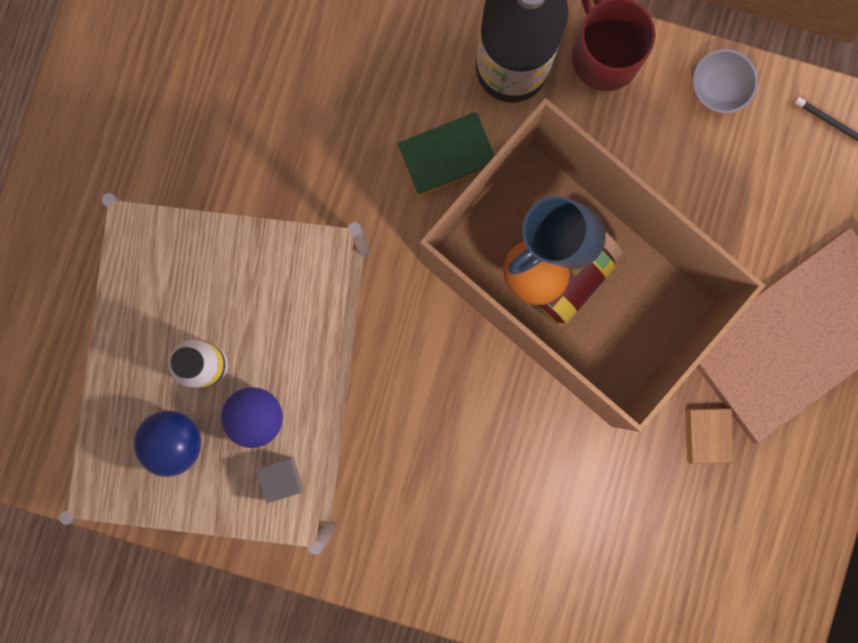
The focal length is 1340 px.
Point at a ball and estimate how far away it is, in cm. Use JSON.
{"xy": [167, 444], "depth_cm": 131.2}
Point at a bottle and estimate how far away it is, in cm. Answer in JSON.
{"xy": [198, 364], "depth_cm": 127.2}
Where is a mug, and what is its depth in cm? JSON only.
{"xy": [560, 235], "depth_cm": 146.0}
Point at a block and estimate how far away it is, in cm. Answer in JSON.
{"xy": [709, 436], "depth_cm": 156.6}
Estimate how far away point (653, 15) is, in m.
2.432
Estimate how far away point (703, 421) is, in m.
1.567
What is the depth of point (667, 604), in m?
1.588
